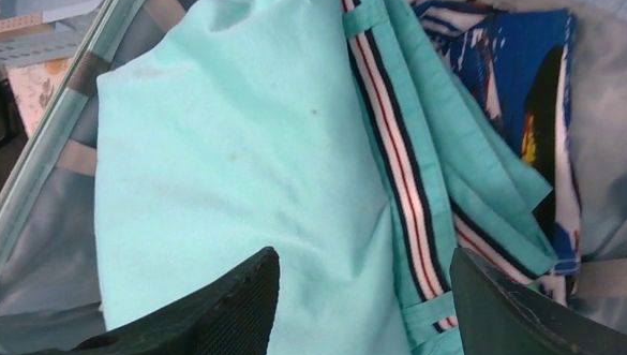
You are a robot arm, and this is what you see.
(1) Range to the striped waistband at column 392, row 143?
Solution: 25.0 cm
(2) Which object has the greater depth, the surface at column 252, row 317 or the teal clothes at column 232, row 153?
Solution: The teal clothes at column 232, row 153
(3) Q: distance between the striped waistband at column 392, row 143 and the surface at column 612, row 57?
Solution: 18.0 cm
